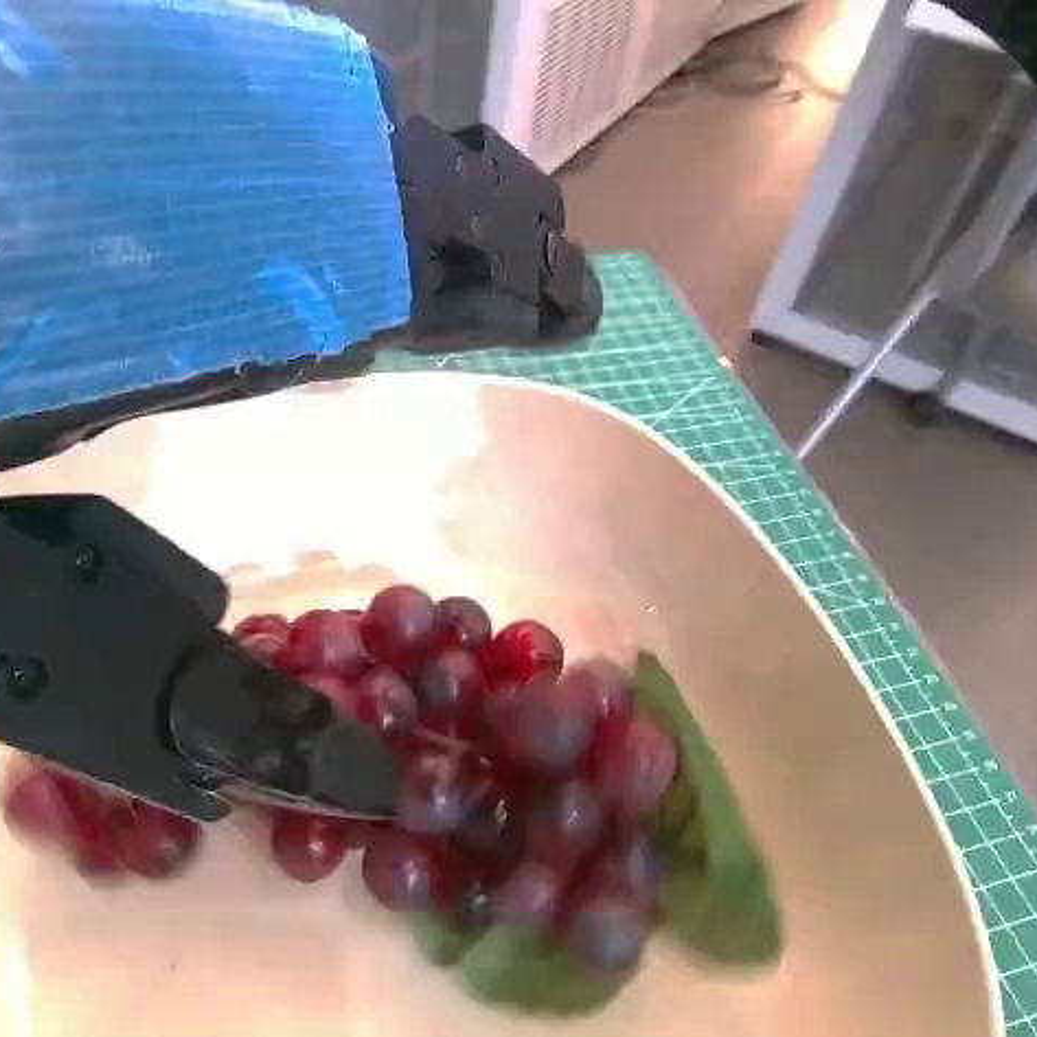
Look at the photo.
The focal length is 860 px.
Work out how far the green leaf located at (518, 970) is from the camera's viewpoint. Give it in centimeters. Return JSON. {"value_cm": 19.5}
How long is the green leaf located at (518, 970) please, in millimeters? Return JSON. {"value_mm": 32}
